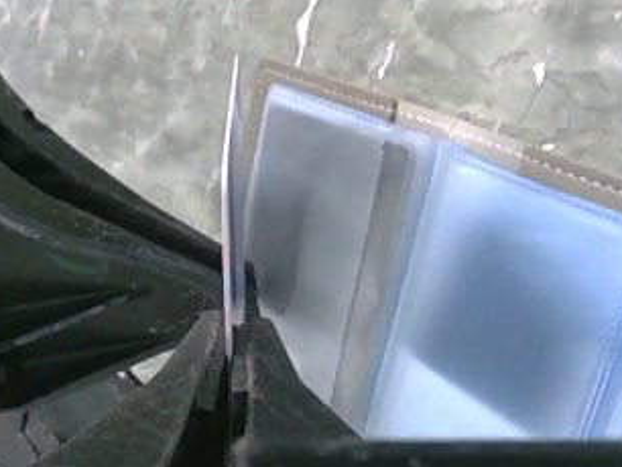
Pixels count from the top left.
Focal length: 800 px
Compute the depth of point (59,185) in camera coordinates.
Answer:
20.6 centimeters.
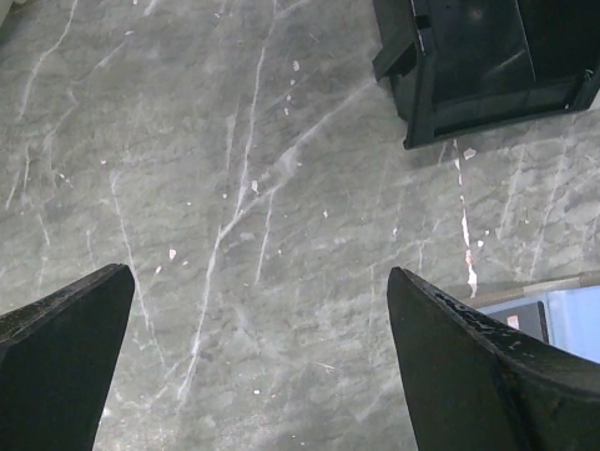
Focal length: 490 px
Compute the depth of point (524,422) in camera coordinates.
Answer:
7.8 centimeters.
